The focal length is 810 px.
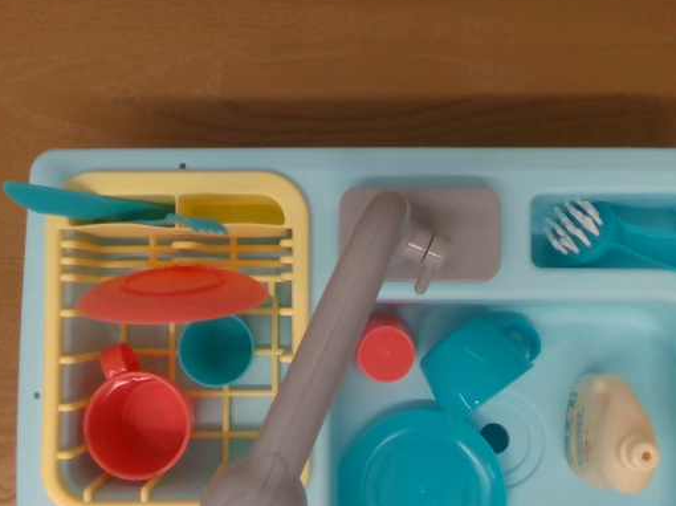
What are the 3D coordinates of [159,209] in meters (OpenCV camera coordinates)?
(-0.098, -0.024, 0.446)

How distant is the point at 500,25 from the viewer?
1.764ft

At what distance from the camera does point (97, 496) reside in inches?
16.79

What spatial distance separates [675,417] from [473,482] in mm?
120

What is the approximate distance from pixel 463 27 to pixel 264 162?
0.615 ft

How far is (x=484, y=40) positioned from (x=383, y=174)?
16.1 cm

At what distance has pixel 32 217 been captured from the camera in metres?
0.443

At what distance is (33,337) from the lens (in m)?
0.434

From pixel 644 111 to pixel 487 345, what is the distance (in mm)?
200

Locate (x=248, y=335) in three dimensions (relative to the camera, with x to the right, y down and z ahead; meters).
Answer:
(-0.048, 0.045, 0.433)

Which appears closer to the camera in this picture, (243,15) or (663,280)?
(663,280)

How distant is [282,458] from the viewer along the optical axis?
0.233 metres

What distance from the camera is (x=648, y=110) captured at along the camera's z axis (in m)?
0.530

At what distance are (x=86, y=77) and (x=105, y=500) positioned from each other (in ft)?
0.924

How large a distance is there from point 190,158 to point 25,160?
0.167 meters

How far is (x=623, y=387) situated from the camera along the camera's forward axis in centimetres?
42.5

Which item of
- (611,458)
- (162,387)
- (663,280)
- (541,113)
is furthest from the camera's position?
(541,113)

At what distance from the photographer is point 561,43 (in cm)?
53.5

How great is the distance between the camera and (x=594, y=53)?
0.534 metres

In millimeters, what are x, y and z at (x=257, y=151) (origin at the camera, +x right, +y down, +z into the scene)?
(-44, -55, 439)

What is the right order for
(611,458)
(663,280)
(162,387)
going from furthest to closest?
(162,387)
(663,280)
(611,458)

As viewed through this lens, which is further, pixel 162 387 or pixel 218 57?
pixel 218 57

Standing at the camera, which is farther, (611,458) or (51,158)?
(51,158)
